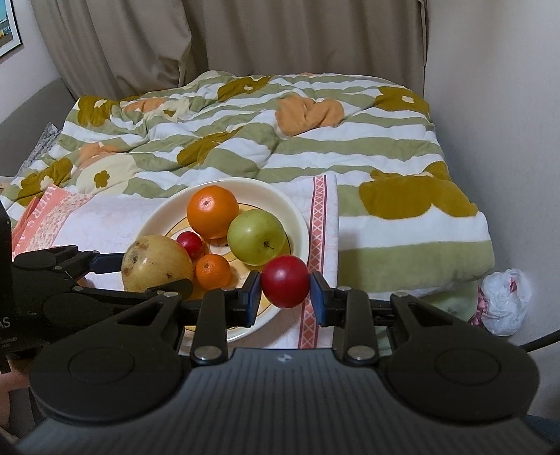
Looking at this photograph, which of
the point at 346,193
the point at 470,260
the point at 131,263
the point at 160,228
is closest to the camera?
the point at 131,263

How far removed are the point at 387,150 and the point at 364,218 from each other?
29.6cm

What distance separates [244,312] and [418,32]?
1249 millimetres

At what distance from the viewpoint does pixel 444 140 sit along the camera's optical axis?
869 mm

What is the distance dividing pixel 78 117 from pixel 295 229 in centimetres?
128.3

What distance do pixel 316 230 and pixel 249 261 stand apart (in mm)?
85

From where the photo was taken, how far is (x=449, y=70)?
701 mm

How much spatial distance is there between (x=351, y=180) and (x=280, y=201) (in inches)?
11.05

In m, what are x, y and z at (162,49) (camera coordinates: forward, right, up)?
(1.001, -0.601, 0.828)

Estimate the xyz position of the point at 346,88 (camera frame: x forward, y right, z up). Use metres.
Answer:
(0.909, 0.246, 0.493)

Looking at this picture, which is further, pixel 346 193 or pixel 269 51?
pixel 269 51

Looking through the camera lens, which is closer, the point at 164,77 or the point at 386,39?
the point at 386,39

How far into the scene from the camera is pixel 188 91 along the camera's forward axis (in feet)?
3.506

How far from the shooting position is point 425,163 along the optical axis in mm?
558

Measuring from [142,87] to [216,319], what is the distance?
1549 mm

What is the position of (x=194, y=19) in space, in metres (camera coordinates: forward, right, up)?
(0.958, -0.436, 0.961)

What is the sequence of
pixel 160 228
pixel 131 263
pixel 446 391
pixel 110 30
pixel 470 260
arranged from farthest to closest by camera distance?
pixel 110 30, pixel 470 260, pixel 160 228, pixel 131 263, pixel 446 391

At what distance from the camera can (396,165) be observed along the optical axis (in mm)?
598

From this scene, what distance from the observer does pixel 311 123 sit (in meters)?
0.756

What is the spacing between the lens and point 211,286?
231 mm

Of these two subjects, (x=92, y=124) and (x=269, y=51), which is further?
(x=269, y=51)

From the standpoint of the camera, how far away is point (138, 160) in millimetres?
741

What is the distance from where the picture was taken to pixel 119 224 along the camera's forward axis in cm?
33.4
